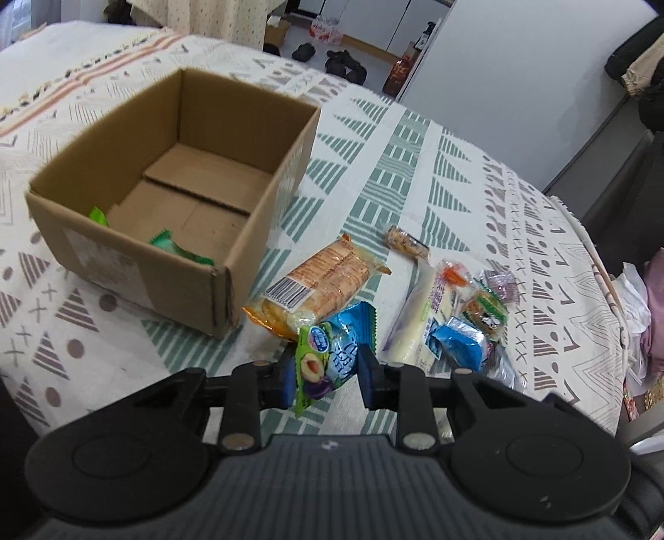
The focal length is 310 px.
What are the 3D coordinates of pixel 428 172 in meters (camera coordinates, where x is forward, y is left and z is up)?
(0.420, -0.147, 0.154)

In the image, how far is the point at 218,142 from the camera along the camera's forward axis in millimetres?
286

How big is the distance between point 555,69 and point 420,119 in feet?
3.594

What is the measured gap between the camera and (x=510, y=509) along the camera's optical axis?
3.5 cm

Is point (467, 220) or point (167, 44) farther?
point (167, 44)

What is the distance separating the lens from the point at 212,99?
0.811ft

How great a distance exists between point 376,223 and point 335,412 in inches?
7.84

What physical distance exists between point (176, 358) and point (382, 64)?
99.12 inches

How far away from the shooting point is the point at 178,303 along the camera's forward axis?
159 mm

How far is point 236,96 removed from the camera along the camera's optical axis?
24.3 cm

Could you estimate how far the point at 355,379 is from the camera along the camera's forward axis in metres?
0.223

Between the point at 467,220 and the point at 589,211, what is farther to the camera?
the point at 589,211

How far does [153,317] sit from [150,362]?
0.035m

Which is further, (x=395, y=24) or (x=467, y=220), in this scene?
(x=395, y=24)

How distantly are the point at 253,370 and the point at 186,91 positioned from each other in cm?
28.4

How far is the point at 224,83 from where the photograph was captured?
23.3cm

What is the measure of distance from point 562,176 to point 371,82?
125.5 centimetres

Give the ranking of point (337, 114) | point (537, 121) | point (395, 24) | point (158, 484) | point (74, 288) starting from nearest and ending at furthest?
1. point (158, 484)
2. point (74, 288)
3. point (337, 114)
4. point (537, 121)
5. point (395, 24)

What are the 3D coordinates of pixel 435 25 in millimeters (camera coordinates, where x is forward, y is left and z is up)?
(1119, -549, 1294)

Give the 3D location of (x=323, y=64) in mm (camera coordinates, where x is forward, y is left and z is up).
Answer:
(1619, 35, 1345)

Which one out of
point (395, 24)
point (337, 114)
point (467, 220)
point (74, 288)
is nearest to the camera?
point (74, 288)

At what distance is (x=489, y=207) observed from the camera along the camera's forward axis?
42.2 cm

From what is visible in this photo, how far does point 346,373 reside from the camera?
13.5 centimetres
